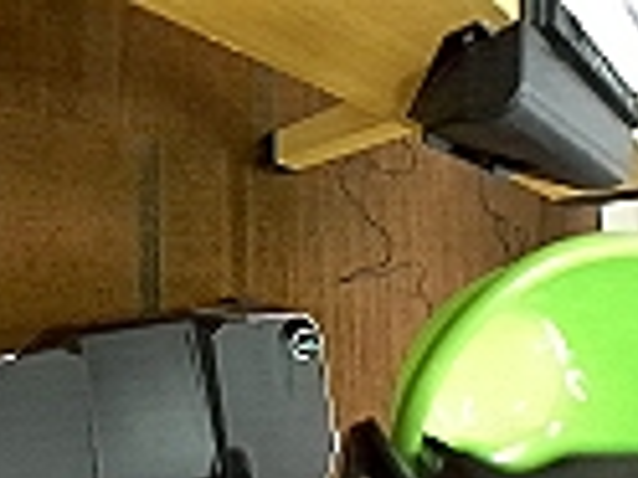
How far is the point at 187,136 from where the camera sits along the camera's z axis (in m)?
1.015

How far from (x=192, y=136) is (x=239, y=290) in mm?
364

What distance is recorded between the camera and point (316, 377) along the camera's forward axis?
0.858 m

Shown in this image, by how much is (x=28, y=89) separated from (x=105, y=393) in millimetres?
550

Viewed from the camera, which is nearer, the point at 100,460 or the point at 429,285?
the point at 100,460

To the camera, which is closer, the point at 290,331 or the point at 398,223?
the point at 290,331

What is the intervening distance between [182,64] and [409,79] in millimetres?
662

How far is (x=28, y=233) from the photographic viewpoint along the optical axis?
31.27 inches

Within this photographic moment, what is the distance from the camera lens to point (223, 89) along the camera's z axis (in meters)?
1.086

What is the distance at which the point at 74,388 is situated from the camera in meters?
0.581

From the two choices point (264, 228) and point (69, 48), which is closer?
point (69, 48)

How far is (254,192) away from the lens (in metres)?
1.130

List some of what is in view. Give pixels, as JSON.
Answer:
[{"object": "green bowl", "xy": [578, 352]}]

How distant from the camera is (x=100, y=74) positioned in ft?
2.930

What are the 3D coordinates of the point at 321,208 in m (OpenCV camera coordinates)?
(0.006, -0.085, 1.287)

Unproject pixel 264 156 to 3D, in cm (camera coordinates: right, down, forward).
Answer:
(-13.5, -20.5, 115.9)

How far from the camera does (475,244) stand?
1.870m

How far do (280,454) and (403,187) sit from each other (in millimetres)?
1001
